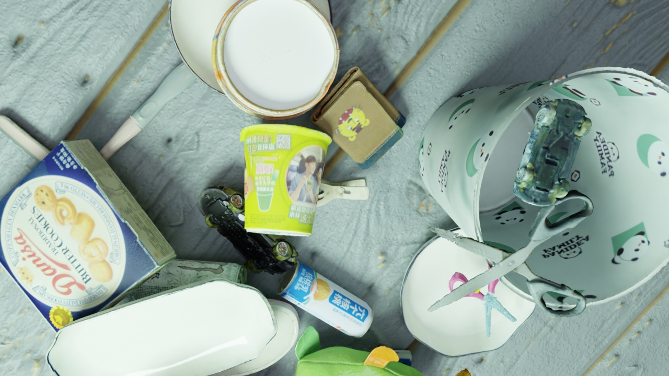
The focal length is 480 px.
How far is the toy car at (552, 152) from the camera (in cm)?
40.3
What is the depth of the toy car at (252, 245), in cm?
63.7
